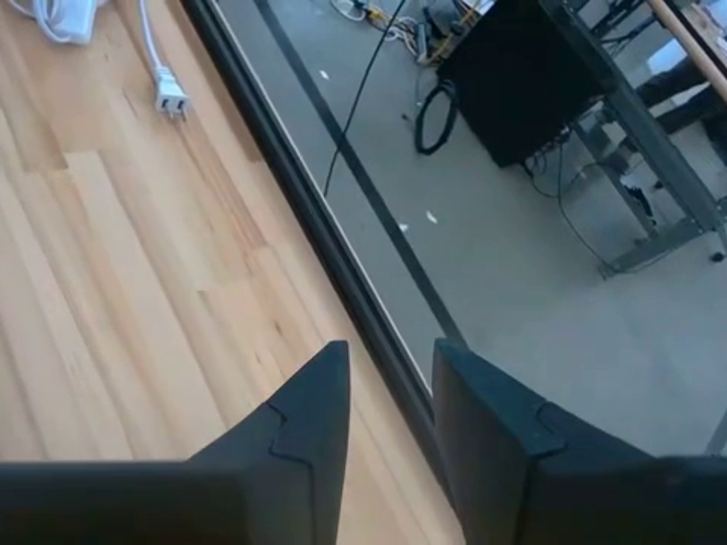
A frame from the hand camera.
How far back from the lens is the spot at (408, 152)? Roughly is fine.

2.0 meters

How far back from the lens is the spot at (565, 295)? Roughly is fine.

2.2 meters

How far back from the lens is the spot at (470, 182)? Roughly is fine.

2.2 meters

How far back from the lens is the spot at (688, 259)? Roughly is fine.

3.1 meters

How far back from the lens is the spot at (594, 265)? Roughly is fine.

2.4 meters

How far back from the lens is the spot at (502, 37)? Roughly is fine.

2.2 meters

Please estimate how far the spot at (187, 470) lies from the spot at (594, 265). Roughly is fine.

2.7 meters

Could you work out the distance between the spot at (565, 295) and the spot at (470, 182)? Roughly is fine.

0.7 meters

